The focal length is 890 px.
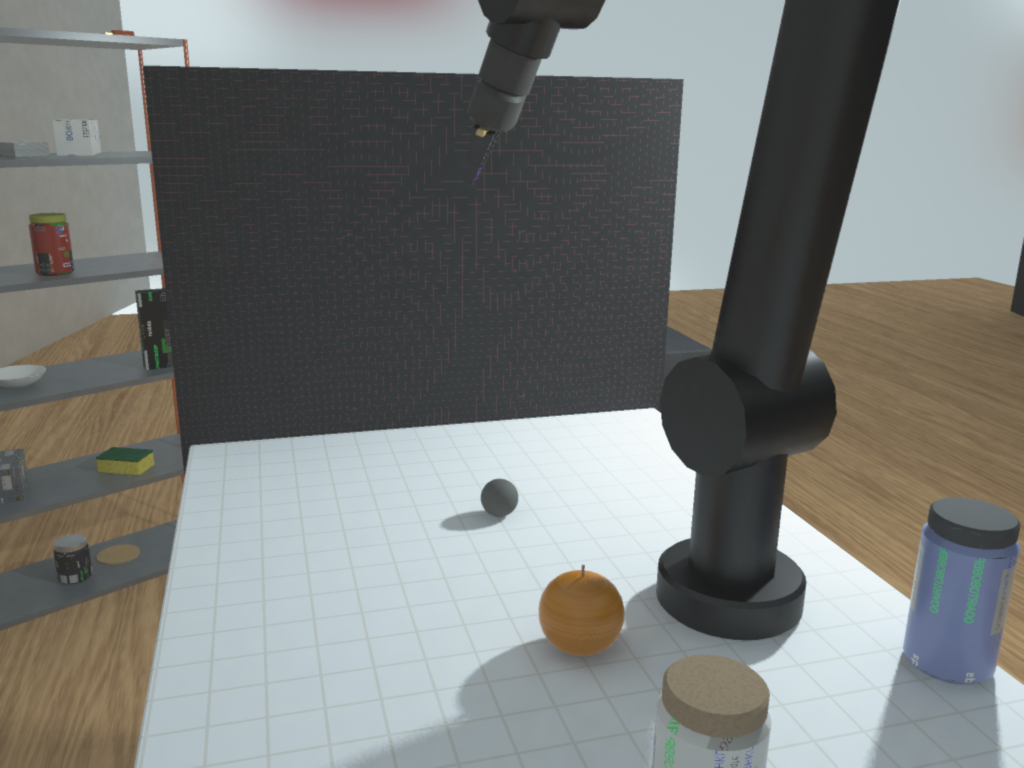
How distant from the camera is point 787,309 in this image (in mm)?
649

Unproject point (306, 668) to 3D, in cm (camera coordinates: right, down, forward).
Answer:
(-15.6, 21.6, 67.6)

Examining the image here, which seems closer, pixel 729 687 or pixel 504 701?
pixel 729 687

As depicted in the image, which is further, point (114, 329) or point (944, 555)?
point (114, 329)

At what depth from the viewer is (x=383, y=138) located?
1071 millimetres

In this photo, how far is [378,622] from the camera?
0.738 meters

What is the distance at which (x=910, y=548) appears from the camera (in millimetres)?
2321

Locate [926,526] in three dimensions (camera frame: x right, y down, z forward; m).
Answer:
(0.313, 0.108, 0.674)

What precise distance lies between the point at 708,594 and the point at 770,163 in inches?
13.37

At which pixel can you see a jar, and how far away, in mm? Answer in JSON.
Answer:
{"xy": [711, 715], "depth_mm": 484}

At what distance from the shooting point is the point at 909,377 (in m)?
3.833

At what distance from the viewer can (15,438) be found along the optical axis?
2987 millimetres

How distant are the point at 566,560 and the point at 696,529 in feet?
0.491

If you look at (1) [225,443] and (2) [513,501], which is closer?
(2) [513,501]

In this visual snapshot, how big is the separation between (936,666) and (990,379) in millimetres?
3608

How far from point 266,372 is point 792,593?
687mm

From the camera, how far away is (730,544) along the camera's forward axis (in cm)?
72.2

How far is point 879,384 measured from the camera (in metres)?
3.727
